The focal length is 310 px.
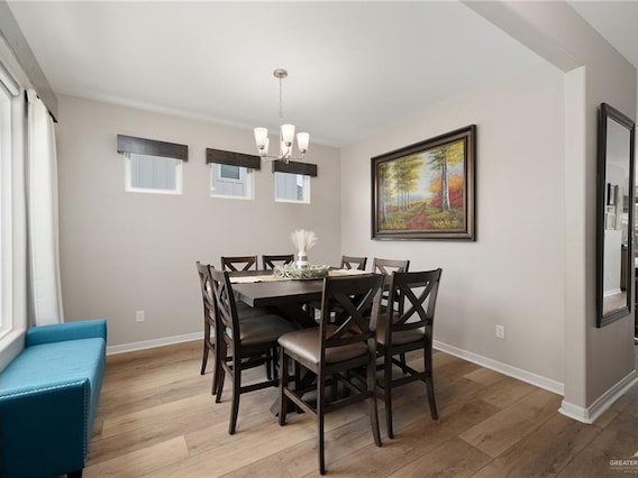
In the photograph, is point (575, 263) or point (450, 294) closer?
point (575, 263)

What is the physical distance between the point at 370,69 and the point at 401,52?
1.01 ft

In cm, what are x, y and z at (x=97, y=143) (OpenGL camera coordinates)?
(-228, 99, -313)

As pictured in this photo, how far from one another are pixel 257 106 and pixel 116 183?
1.71m

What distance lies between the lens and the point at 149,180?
11.3 feet

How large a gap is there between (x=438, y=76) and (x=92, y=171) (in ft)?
11.4

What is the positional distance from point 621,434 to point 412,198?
99.9 inches

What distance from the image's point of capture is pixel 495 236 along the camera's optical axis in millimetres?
2858

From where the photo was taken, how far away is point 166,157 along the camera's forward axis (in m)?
3.45

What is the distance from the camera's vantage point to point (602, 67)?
2.19 meters

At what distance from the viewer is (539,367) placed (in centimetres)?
256

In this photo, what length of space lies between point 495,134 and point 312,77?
1.74 meters

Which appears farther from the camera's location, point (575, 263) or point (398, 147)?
point (398, 147)

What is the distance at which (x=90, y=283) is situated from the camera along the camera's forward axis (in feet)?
10.1

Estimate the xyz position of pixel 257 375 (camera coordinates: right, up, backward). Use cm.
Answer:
(-55, -122, -275)

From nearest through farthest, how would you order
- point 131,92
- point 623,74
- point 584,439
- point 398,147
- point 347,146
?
point 584,439 → point 623,74 → point 131,92 → point 398,147 → point 347,146

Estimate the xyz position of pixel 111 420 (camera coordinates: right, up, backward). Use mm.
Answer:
(-1386, -1211, -2039)

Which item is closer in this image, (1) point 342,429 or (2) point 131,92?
(1) point 342,429

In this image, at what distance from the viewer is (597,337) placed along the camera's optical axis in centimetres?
214

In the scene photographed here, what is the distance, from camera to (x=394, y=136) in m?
3.91

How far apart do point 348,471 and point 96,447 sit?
57.7 inches

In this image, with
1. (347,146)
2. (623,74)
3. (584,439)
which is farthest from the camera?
(347,146)

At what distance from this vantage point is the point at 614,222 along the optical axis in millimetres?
2282
